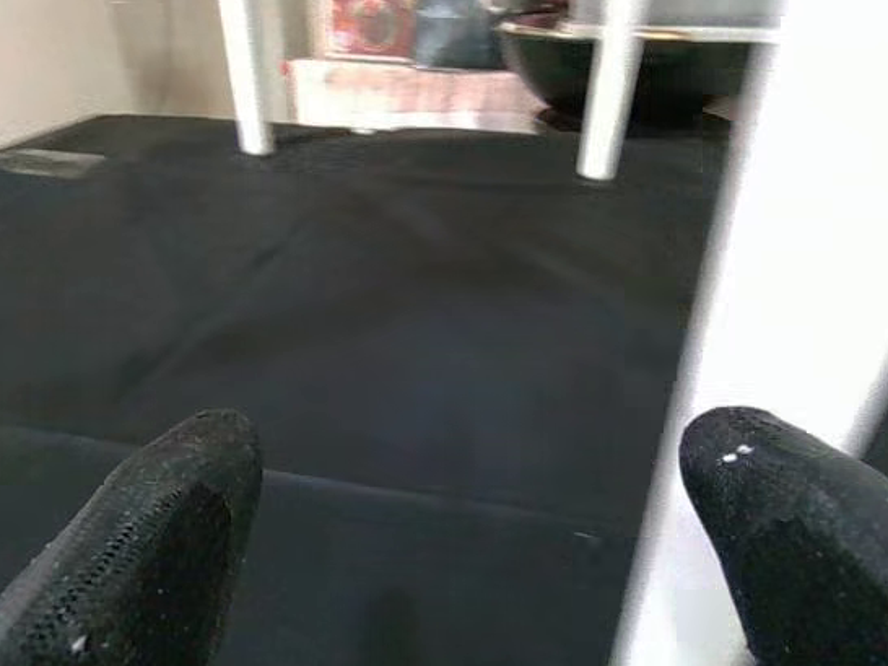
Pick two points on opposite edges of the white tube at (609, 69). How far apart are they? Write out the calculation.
Physical size ≈ 3.2 cm
Endpoints: (592, 67), (636, 74)
Size in the image = √((636 - 592)² + (74 - 67)²) = 45 px
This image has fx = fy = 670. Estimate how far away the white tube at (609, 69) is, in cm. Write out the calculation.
Depth = focal length × physical size / size in the image = 670 × 3.2 / 45 = 47.6 cm
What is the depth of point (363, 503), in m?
0.233
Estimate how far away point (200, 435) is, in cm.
8.6
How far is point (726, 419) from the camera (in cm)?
9.2
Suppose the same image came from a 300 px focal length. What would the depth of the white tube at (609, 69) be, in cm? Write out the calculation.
Depth = focal length × physical size / size in the image = 300 × 3.2 / 45 = 21.3 cm
